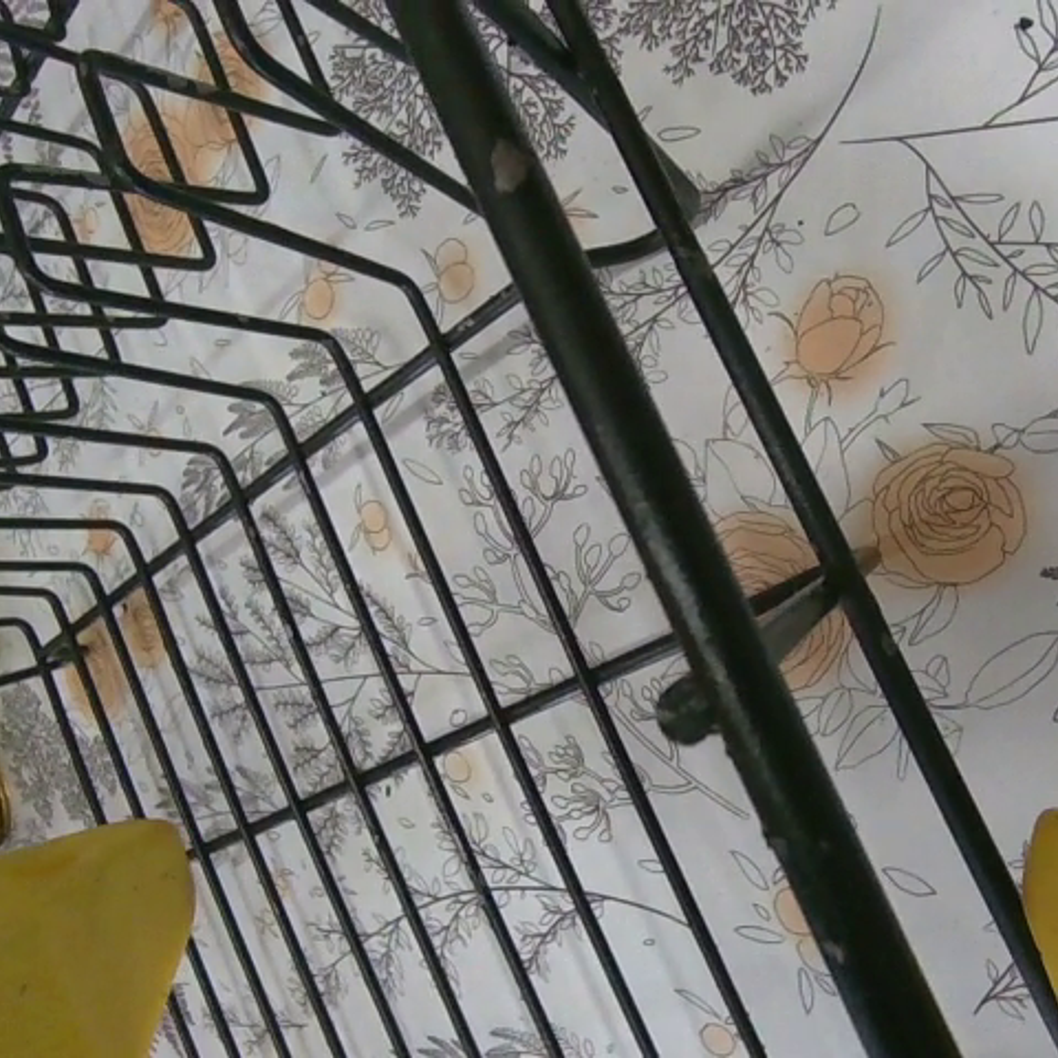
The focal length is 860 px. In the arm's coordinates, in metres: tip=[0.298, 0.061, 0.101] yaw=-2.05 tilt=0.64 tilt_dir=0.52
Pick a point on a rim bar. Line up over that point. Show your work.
Rim bar: at (635, 483)
Going straight down, the gripper lands at: (847, 664)
Offset right in the picture ≈ 0.019 m (measured parallel to the ground, though from here the point appears left of the landing spot)
Offset up in the picture ≈ 0.043 m
Picture right, in the arm's axes = (cos(yaw), sin(yaw)) = (cos(-2.05), sin(-2.05)) = (-0.461, -0.887)
Picture up, in the arm's axes = (-sin(yaw), cos(yaw)) = (0.887, -0.461)
Move = offset right × picture right + offset up × picture up = 0.019 × (-0.461, -0.887) + 0.043 × (0.887, -0.461) = (0.029, -0.037) m
Target = tip + move = (0.298, 0.061) + (0.029, -0.037) = (0.327, 0.024) m
Distance to move = √(0.029² + (-0.037)²) = 0.047 m
Lined up already (within 0.02 m)? 0.047 ≥ 0.02, so no
